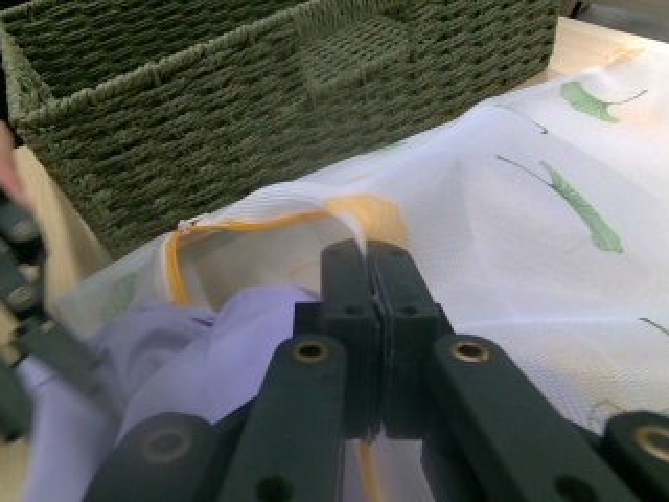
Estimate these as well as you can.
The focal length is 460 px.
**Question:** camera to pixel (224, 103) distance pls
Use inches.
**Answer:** 9.9 inches or so.

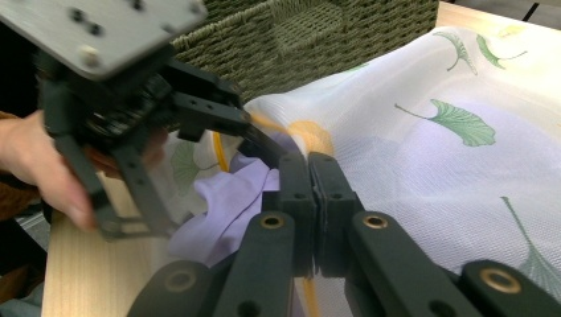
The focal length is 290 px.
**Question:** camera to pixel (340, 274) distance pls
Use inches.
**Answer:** 3.2 inches or so.

